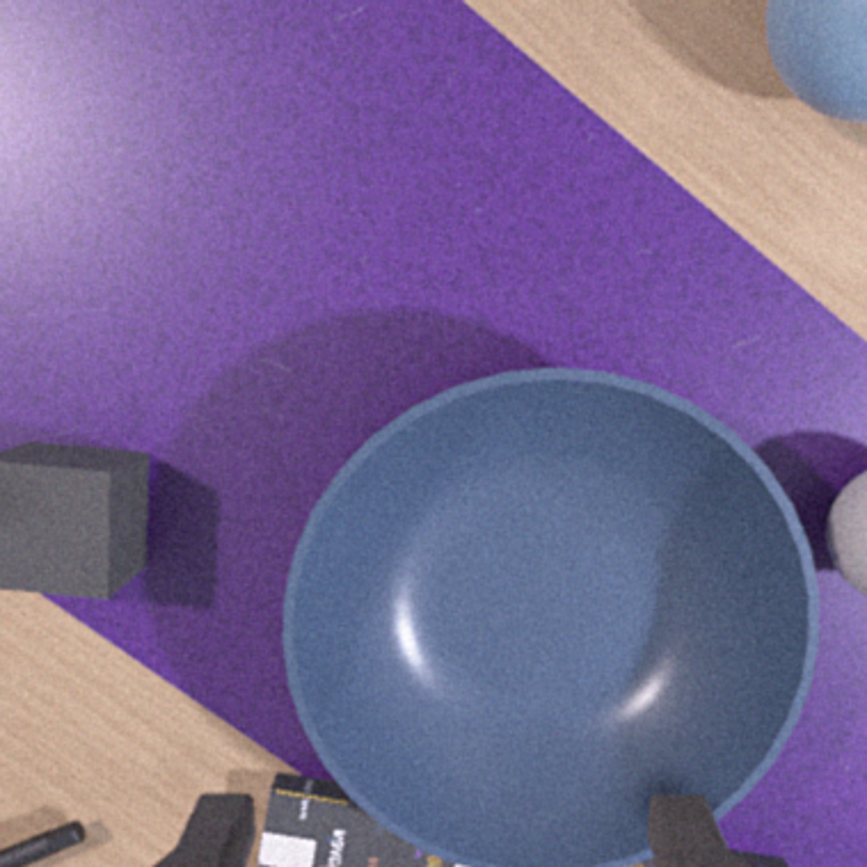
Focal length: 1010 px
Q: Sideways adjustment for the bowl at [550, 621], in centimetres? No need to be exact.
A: Right 3 cm
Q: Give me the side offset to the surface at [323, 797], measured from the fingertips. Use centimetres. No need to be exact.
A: Left 4 cm
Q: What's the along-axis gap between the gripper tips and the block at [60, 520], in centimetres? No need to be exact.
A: 12 cm
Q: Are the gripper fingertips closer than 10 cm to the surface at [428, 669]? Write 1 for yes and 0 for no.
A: 0
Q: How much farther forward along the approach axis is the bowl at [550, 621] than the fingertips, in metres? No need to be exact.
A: 0.15 m
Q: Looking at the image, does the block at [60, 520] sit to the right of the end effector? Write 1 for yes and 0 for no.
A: 0
